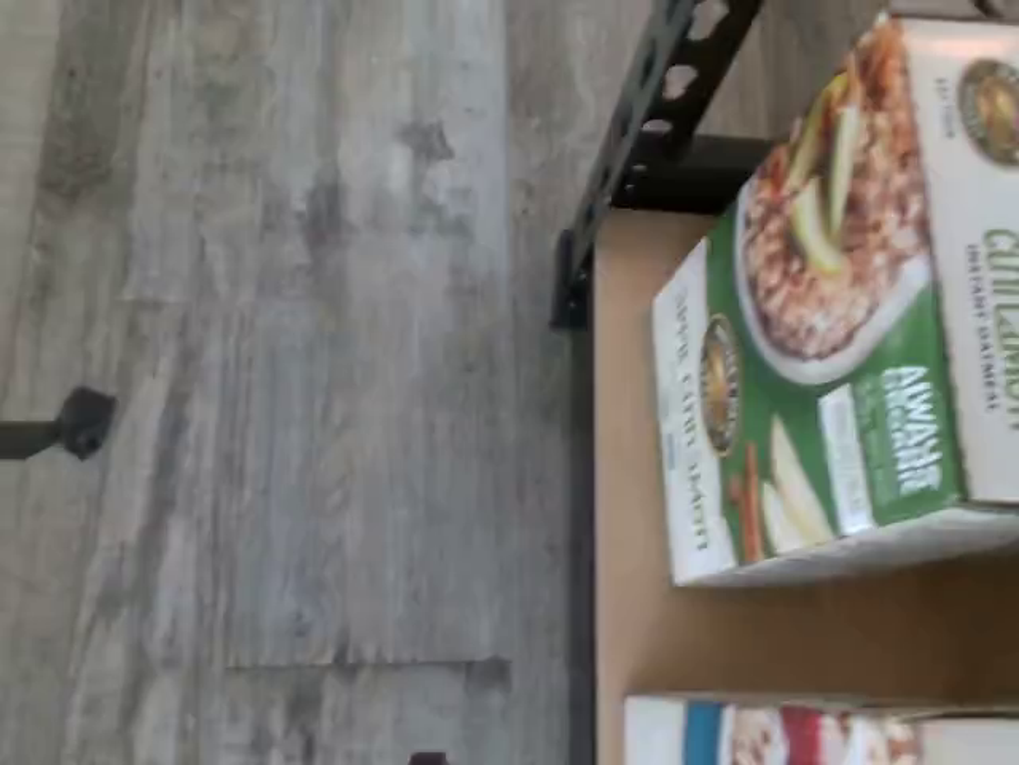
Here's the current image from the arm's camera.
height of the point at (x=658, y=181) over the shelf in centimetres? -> approx. 2.5 cm
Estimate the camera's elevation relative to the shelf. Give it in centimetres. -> approx. 39.6 cm
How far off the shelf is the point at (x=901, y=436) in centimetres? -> approx. 18.9 cm
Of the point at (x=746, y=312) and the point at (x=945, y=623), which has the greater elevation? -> the point at (x=746, y=312)
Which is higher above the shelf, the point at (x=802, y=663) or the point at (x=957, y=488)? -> the point at (x=957, y=488)
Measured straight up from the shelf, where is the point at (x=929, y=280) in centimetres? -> approx. 20.3 cm
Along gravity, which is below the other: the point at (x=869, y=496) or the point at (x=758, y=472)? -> the point at (x=758, y=472)
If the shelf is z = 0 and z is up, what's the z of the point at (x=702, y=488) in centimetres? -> approx. 5.8 cm
